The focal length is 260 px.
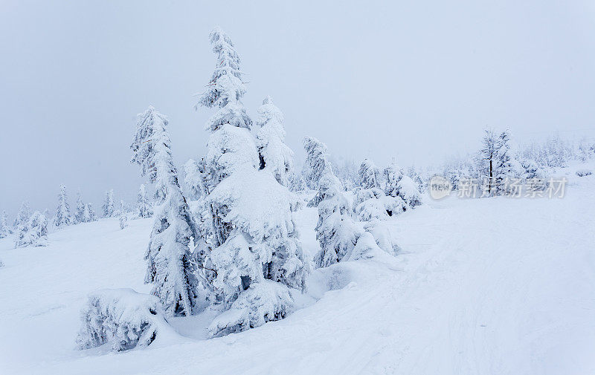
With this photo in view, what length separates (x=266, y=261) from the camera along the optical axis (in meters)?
8.56

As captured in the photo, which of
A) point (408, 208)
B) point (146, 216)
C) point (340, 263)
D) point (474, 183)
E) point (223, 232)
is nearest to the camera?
point (223, 232)

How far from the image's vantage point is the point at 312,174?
15531mm

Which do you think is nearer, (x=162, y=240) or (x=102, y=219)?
(x=162, y=240)

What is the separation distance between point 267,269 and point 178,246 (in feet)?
12.3

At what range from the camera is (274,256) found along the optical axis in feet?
31.0

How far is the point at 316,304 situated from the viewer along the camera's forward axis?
9195 millimetres

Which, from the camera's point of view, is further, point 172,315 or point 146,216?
point 146,216

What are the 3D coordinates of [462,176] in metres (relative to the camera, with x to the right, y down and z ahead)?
(38.67, -2.62, 61.97)

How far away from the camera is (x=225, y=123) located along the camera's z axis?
363 inches

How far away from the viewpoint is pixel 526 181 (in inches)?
1526

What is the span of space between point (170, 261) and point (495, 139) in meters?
44.1

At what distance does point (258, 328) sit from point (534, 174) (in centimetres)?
5367

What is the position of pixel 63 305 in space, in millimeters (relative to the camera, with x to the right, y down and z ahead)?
(-15410, 7791, 17391)

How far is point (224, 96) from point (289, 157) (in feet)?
10.4

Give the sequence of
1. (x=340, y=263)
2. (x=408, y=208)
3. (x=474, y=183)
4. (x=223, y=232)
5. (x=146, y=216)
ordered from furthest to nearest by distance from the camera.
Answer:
(x=146, y=216) → (x=474, y=183) → (x=408, y=208) → (x=340, y=263) → (x=223, y=232)

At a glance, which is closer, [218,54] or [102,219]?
[218,54]

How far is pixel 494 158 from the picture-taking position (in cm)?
3859

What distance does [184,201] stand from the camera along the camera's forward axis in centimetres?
1083

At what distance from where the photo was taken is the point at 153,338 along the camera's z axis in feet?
26.9

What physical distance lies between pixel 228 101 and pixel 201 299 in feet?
29.4

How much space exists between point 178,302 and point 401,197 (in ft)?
97.5

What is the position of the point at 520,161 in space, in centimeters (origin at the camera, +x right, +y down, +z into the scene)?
(3987, -464, 4709)
